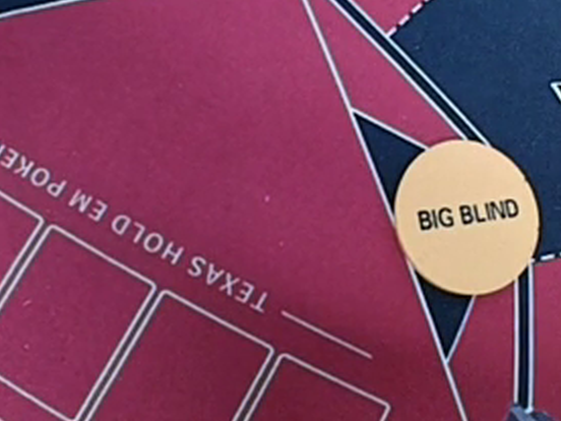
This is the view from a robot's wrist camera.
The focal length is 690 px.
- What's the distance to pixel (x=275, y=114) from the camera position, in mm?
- I'd estimate 210 mm.
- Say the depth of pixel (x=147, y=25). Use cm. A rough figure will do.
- Around 21 cm.
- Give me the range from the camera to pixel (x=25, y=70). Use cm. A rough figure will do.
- 20 cm, roughly.
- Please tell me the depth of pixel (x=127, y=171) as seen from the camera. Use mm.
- About 197 mm from the camera.
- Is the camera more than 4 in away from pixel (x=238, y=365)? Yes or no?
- Yes.
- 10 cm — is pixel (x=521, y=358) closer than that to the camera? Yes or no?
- No.
